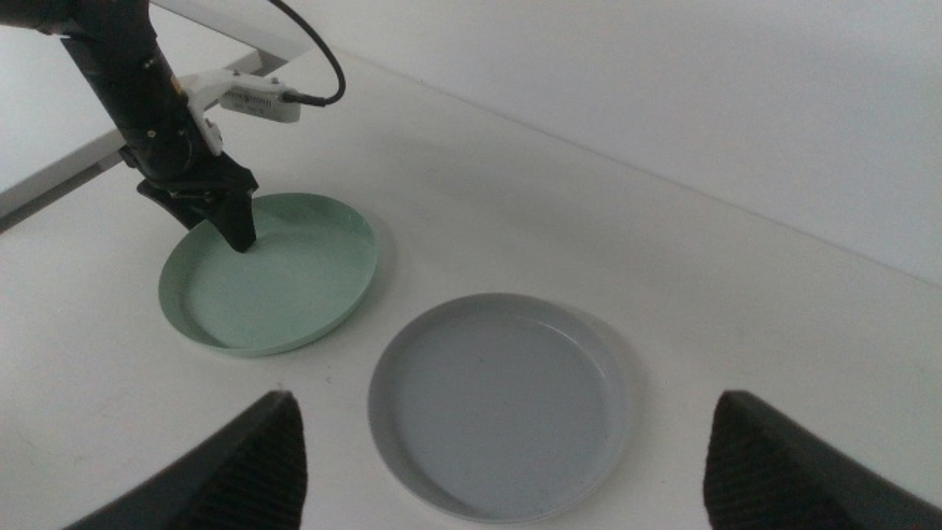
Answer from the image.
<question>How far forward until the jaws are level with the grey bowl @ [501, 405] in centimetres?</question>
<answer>32.3</answer>
